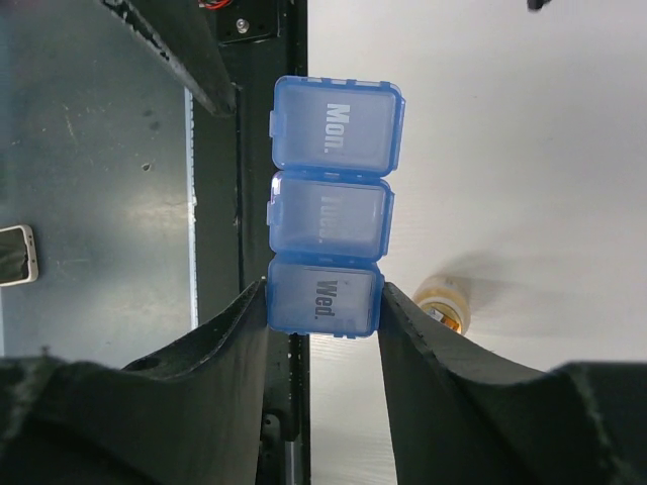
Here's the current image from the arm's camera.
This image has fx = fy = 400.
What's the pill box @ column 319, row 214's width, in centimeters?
About 2.6 centimeters across.

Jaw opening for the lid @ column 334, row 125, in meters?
Close to 0.029 meters.

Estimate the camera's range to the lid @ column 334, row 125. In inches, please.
5.1 inches, roughly.

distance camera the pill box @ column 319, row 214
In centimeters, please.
The pill box @ column 319, row 214 sits about 13.5 centimeters away.

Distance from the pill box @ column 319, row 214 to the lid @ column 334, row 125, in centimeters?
Roughly 3.0 centimeters.

